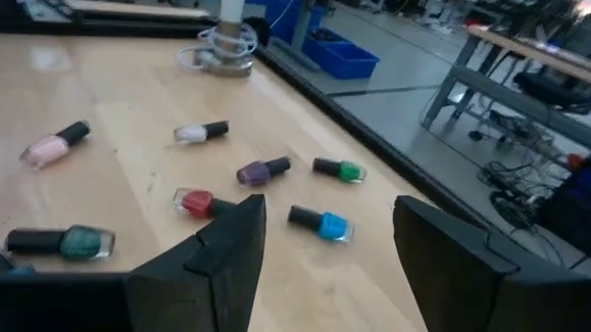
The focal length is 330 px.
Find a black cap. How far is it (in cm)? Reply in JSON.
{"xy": [77, 131], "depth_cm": 31.2}
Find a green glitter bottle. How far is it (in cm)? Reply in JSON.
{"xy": [345, 170], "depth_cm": 37.9}
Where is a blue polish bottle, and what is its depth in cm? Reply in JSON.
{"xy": [331, 226], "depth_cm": 29.9}
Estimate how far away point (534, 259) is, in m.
0.063
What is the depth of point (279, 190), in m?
0.343
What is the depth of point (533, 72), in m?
2.776
